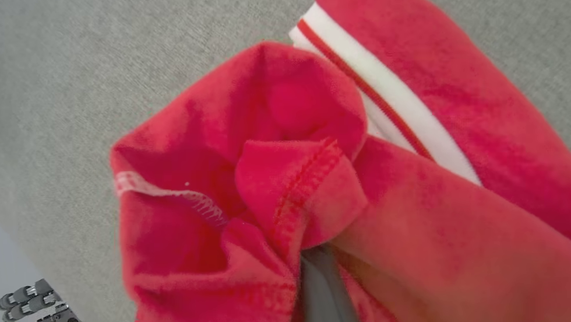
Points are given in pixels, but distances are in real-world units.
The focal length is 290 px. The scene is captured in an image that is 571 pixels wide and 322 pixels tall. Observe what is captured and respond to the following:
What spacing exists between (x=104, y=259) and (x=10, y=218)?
0.08m

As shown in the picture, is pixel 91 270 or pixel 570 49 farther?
pixel 91 270

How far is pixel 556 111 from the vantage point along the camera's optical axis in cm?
11.6

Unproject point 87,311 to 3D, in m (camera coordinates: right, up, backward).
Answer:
(-0.119, -0.090, -0.168)

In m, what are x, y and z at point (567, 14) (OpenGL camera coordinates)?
(0.122, 0.063, -0.118)

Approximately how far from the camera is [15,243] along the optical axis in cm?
18.2

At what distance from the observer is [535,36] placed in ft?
0.39

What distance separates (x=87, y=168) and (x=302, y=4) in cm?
14.8

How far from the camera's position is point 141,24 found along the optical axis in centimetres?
15.3

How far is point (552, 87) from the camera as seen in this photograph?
0.384 feet

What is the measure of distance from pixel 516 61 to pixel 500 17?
2.1 cm

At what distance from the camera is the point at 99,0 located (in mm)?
160

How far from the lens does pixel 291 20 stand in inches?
5.39

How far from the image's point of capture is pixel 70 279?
170 mm

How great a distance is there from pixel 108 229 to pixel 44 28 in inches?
5.16

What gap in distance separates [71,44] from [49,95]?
0.111ft

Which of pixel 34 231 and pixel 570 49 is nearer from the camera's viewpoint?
pixel 570 49

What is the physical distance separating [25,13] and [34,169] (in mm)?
101

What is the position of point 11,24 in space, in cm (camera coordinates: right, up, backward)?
(-18.0, 9.0, -17.7)

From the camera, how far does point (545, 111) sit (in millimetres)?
117
